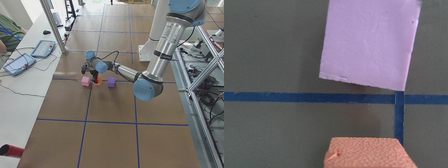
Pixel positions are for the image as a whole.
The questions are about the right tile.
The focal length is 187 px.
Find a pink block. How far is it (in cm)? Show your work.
Pixel: (370, 38)
Edge pixels: (325, 32), (413, 45)
Apparent size = sqrt((413 - 325)**2 + (45 - 32)**2) = 89 px
Physical size ~ 6.1 cm
Depth = focal length * physical size / apparent size = 187 * 6.1 / 89 = 12.8 cm
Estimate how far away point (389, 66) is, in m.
0.128
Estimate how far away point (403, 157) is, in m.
0.124
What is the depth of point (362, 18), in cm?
12.6
